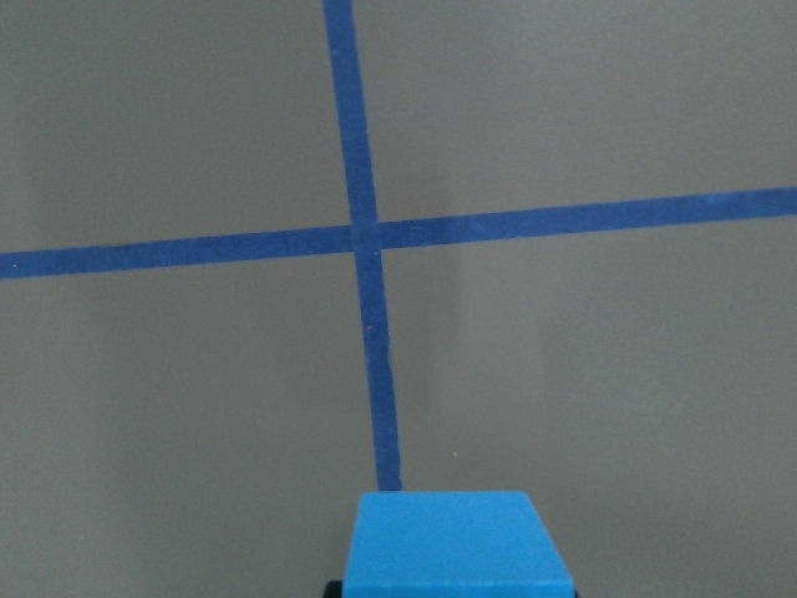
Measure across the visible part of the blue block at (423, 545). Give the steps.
True size ~ 4.7 cm
Edge pixels: (351, 545), (553, 545)
Apparent size = 553 - 351 = 202 px
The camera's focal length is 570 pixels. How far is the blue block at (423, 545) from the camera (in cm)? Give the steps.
Distance = focal length * true size / apparent size = 570 * 4.7 / 202 = 13.3 cm
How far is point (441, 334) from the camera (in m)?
0.22
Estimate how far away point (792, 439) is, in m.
0.22
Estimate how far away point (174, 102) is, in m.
0.21
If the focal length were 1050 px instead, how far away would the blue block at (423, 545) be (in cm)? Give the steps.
Distance = focal length * true size / apparent size = 1050 * 4.7 / 202 = 24.4 cm
